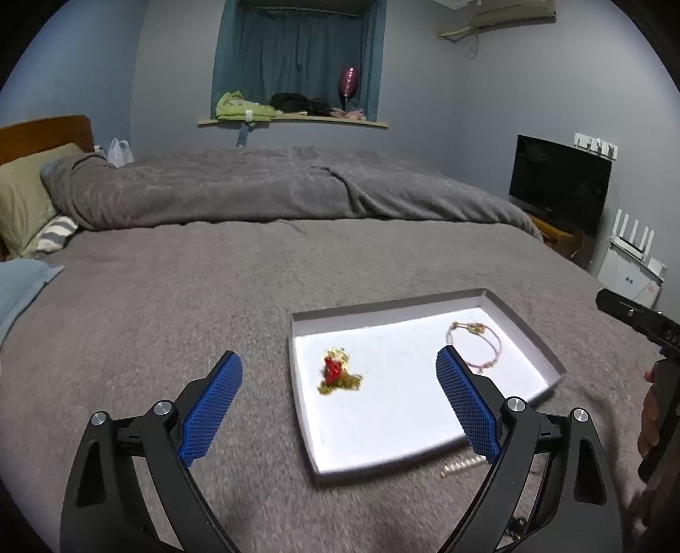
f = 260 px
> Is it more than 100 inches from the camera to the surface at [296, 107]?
No
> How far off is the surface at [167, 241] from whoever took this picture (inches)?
The camera is 20.3 inches from the surface at [167, 241].
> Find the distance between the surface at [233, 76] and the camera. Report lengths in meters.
Around 1.655 meters.
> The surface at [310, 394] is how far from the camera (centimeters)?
It's 24.2 centimeters away.
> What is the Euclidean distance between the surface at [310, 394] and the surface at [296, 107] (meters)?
Best guess: 2.254 meters.
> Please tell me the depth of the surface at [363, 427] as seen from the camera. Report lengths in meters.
About 0.212 meters from the camera.
